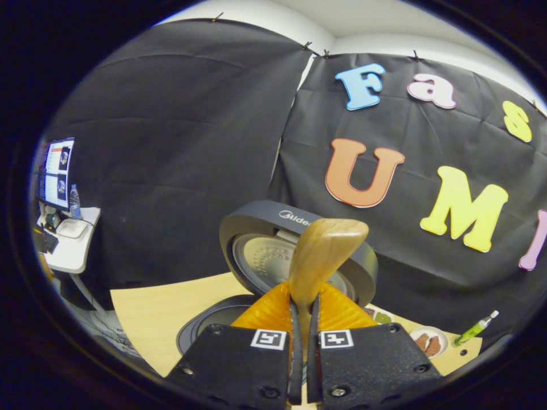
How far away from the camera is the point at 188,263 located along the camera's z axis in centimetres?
97.3

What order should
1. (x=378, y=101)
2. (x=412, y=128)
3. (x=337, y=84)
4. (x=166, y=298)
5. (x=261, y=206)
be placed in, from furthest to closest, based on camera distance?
(x=337, y=84) → (x=378, y=101) → (x=412, y=128) → (x=166, y=298) → (x=261, y=206)

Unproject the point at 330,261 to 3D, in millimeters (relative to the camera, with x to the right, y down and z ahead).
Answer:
(30, 34, 89)

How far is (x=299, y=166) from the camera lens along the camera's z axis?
863 mm

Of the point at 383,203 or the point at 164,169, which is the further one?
the point at 164,169

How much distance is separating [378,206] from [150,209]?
3.558 ft

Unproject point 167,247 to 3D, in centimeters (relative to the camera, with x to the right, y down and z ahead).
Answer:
(-63.0, 27.3, 90.4)

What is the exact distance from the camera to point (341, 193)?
73.0cm

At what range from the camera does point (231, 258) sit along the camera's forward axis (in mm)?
242

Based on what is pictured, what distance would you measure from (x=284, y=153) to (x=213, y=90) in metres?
0.57

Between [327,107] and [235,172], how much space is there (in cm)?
59.3

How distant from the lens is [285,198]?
0.93 meters

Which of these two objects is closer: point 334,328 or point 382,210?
point 334,328

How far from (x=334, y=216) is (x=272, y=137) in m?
0.56

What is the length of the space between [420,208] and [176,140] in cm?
116.3

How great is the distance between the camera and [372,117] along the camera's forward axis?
63.7 centimetres

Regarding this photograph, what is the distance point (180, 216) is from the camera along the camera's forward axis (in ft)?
2.87

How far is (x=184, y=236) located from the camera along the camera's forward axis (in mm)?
905

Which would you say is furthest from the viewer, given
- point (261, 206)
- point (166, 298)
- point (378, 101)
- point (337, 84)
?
point (337, 84)

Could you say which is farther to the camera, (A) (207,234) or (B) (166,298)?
(A) (207,234)

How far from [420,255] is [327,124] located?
79.0 centimetres

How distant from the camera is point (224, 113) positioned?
2.451 ft

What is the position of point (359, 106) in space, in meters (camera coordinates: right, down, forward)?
(0.375, -0.526, 0.660)
